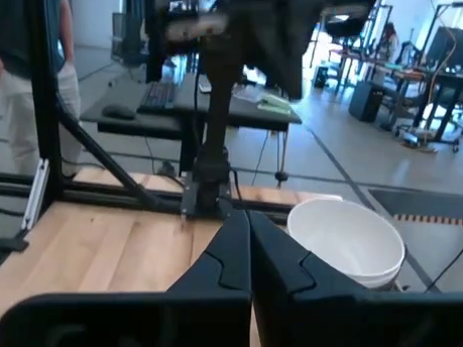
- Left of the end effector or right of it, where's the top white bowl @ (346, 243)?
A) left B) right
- B
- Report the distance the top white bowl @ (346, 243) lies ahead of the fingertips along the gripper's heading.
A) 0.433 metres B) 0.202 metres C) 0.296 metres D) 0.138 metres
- C
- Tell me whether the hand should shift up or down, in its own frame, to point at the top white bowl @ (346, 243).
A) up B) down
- B
